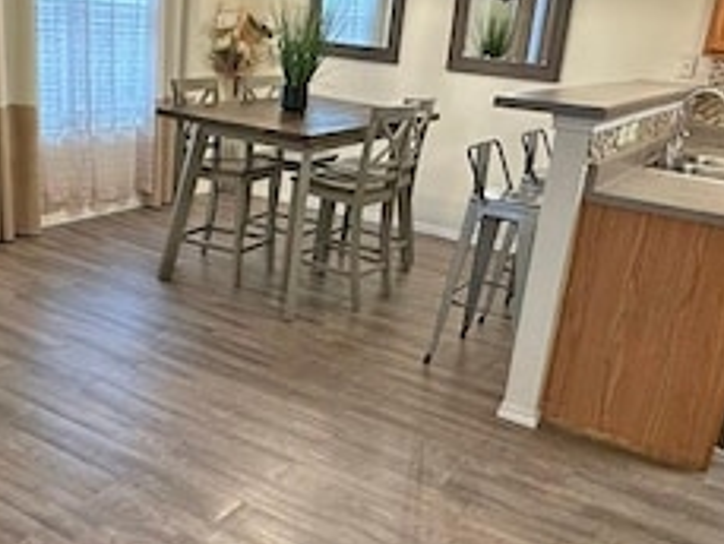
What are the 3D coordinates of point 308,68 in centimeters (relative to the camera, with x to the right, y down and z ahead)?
(-28, -98, 396)

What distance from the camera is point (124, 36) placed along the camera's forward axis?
194 inches

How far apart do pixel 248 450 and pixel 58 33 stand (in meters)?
3.00

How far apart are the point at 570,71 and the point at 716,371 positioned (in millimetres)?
2628

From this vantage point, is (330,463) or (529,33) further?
(529,33)

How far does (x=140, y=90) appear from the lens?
5.19 m

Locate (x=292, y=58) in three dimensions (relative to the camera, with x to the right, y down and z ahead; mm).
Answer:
(-362, -1029, 3963)

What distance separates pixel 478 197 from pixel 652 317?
910 mm

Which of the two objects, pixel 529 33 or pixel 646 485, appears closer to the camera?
pixel 646 485

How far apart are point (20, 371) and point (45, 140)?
2128mm

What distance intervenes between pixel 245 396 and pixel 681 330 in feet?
4.93

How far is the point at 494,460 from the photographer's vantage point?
2.74 m

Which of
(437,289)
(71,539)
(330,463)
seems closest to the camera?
(71,539)

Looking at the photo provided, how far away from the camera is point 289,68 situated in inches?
157

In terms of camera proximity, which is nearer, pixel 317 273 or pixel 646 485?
pixel 646 485

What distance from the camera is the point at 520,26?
4.94m

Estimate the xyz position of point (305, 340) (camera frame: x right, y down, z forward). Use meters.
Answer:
(-0.27, 0.30, 3.54)

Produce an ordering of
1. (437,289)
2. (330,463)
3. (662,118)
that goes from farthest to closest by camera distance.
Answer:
(437,289) → (662,118) → (330,463)

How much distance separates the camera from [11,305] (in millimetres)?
3543

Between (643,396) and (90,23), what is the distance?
363 cm

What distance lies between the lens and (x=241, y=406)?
9.45 ft

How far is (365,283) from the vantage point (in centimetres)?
440

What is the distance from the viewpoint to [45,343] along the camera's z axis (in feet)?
10.5
